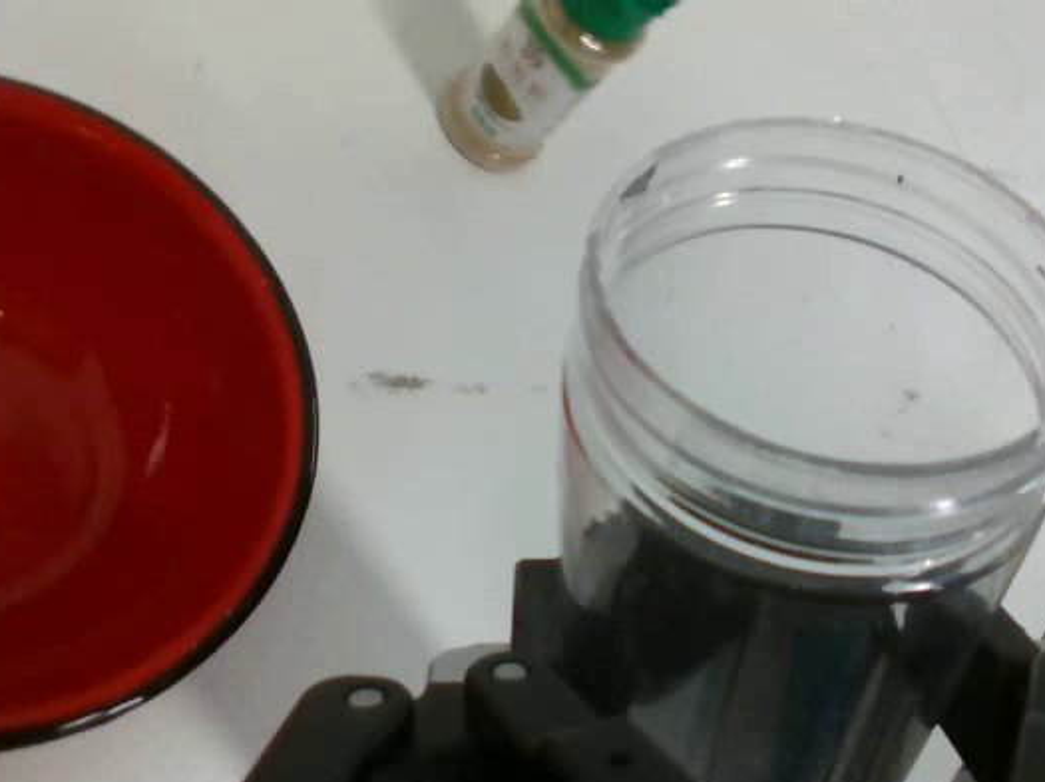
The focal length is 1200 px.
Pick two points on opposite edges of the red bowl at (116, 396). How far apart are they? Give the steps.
Actual size ≈ 14.2 cm
Opposite edges: (113, 122), (113, 715)
Size in pixels = 715 - 122 = 593 px
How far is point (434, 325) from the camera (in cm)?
39.5
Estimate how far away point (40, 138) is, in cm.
29.1
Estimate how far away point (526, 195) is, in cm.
42.7
